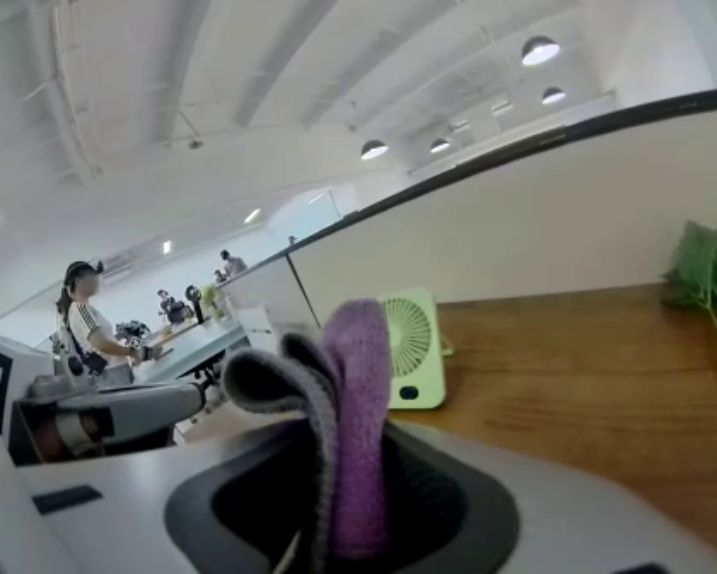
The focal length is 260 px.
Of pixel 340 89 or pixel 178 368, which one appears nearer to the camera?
pixel 178 368

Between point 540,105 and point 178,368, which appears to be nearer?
point 178,368

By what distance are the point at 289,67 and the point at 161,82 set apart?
1741 millimetres

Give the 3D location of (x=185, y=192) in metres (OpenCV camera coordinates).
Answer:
(-2.749, -1.523, 3.497)

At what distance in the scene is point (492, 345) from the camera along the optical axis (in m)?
0.371

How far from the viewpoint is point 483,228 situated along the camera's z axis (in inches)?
18.43

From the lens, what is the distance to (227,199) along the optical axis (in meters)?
3.875

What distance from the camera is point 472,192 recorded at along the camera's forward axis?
456 mm

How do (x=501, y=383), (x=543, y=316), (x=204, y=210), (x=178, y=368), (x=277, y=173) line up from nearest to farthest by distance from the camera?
(x=501, y=383), (x=543, y=316), (x=178, y=368), (x=204, y=210), (x=277, y=173)

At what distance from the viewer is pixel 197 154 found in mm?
3494

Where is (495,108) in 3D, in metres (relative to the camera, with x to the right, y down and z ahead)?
(2.862, -3.701, 4.383)

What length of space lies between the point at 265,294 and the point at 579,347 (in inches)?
50.03

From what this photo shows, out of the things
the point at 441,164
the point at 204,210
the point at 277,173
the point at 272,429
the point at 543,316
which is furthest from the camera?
the point at 441,164

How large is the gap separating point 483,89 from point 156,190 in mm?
6336

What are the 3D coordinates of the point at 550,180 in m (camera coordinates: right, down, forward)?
(0.319, -0.178, 0.355)

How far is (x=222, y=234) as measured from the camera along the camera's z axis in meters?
4.538

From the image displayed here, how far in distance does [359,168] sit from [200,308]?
4.155 meters

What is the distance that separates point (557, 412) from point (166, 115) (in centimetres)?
450.3

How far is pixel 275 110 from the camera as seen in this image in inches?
146.35

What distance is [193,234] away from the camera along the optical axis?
4.154 meters

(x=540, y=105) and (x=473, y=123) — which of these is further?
(x=473, y=123)

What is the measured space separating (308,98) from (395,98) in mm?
1743

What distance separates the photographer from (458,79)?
395.4 centimetres
